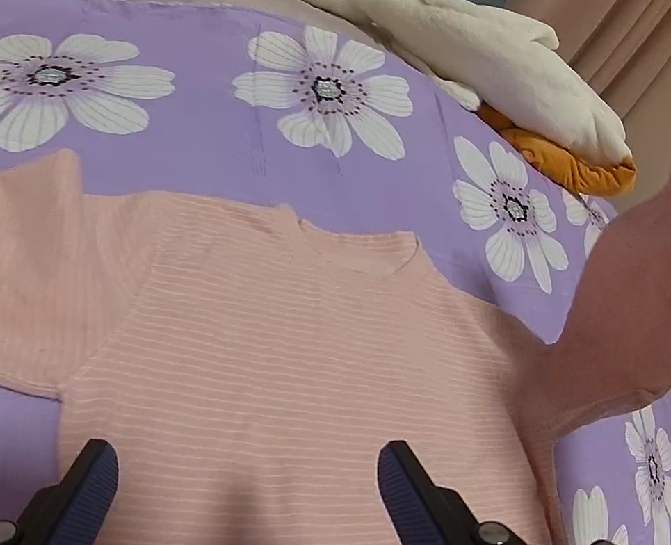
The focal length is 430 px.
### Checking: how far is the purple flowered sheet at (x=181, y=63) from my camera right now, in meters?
0.430

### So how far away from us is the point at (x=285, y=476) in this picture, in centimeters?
19.6

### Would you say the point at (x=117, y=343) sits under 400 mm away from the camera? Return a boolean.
True

